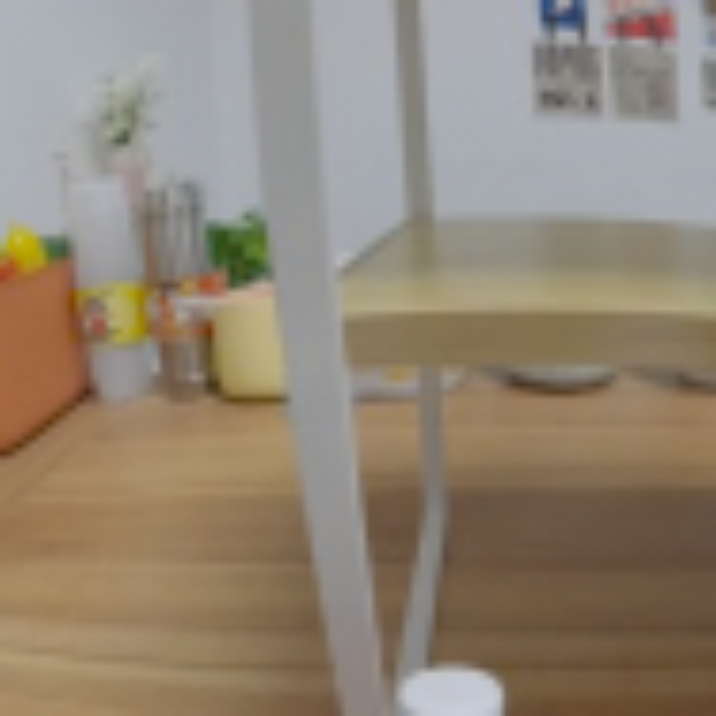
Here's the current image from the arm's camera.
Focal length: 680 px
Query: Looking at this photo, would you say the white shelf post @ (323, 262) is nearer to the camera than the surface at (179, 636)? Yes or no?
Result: yes
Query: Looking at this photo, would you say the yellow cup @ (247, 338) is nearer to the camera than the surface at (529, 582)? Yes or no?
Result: no
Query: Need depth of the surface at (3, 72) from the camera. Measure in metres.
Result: 1.00 m
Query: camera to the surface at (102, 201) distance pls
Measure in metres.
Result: 0.58 m
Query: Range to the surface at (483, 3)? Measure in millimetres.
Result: 1697 mm
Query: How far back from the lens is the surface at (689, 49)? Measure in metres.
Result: 1.61 m
